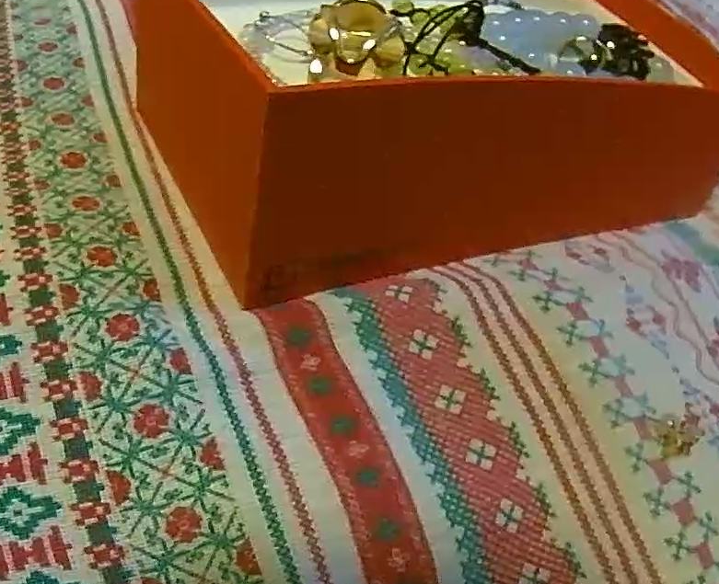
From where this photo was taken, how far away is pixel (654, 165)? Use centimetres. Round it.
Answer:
approximately 19 cm
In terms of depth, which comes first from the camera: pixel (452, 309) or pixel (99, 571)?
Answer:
pixel (99, 571)
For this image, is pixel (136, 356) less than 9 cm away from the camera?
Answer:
no
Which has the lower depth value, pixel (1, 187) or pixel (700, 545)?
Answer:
pixel (700, 545)
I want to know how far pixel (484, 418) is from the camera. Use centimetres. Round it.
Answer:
approximately 15 cm
